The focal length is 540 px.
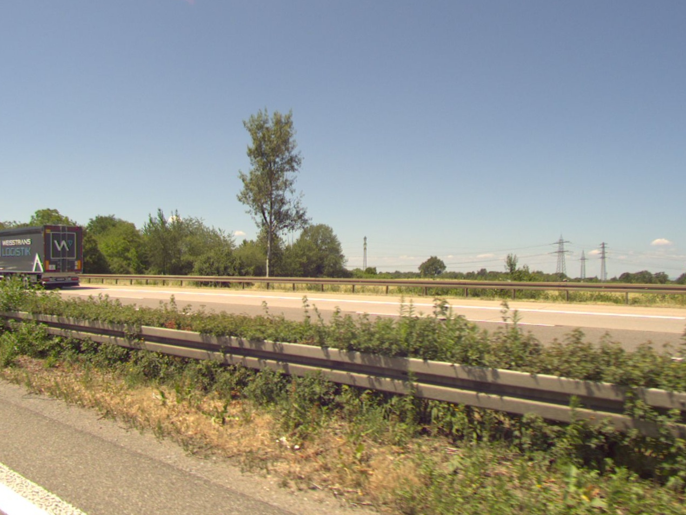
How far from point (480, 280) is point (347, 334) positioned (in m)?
14.8

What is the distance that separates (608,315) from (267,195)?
74.0ft

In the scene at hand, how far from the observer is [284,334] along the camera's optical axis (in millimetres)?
12274

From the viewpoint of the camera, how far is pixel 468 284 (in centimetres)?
2338

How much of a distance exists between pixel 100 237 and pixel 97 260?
57.2 inches

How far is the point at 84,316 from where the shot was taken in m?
7.26

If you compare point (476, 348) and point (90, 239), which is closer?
point (476, 348)

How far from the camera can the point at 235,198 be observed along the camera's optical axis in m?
33.7

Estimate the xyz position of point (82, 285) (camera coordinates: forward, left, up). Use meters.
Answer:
(32.07, 16.05, -1.66)

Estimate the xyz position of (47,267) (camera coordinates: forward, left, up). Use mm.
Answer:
(31629, 18080, -593)

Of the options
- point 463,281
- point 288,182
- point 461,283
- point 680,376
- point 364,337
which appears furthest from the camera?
point 288,182

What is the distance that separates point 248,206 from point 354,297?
40.0 feet

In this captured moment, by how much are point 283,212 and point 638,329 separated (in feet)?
88.8

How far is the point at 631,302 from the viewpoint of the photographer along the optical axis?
67.1 ft

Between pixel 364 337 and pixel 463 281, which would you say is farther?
pixel 463 281

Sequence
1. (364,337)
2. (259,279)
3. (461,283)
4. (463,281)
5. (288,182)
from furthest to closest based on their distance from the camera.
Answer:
1. (288,182)
2. (259,279)
3. (463,281)
4. (461,283)
5. (364,337)

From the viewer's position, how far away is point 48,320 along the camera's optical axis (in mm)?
7848

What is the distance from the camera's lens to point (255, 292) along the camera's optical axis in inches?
1191

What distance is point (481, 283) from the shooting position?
23.0m

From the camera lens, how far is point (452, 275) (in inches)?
1042

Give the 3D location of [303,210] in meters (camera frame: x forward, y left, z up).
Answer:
(37.52, 2.81, 3.17)

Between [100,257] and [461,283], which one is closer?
[461,283]

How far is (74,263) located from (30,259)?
402 cm
